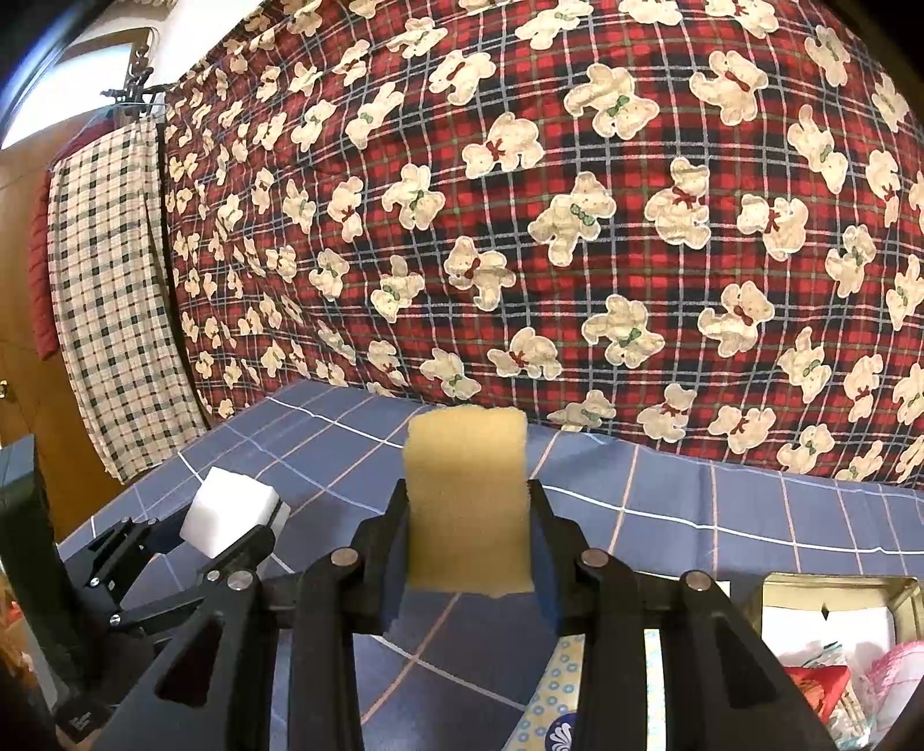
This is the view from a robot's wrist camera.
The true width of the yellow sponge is 38 mm.
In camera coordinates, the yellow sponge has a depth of 107 mm.
